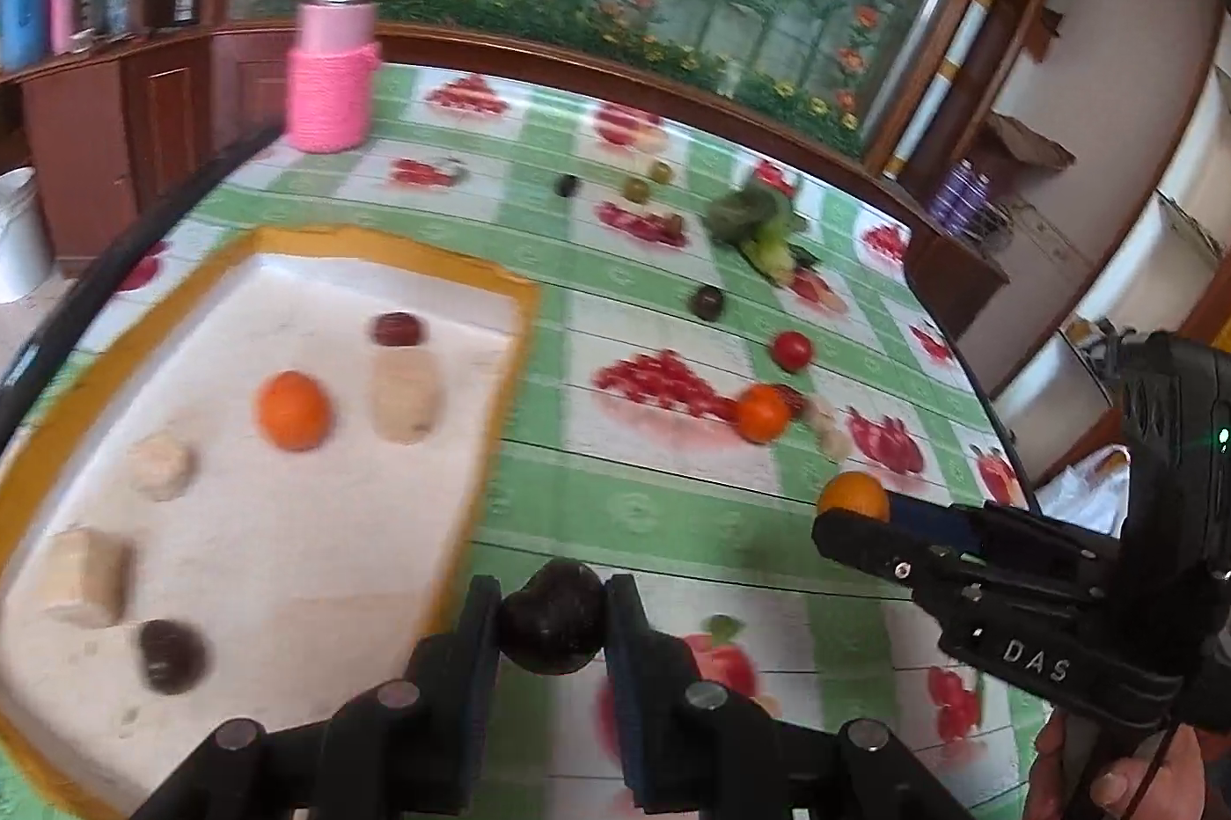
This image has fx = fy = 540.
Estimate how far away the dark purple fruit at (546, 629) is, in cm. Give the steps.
Actual size ~ 2.6 cm
Edge pixels: (510, 660), (603, 583)
Size in the image = sqrt((603 - 510)**2 + (660 - 583)**2) = 121 px
Distance = focal length * actual size / size in the image = 540 * 2.6 / 121 = 11.6 cm
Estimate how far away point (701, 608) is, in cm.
23.5
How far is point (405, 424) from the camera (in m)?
0.238
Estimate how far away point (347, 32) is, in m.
0.326
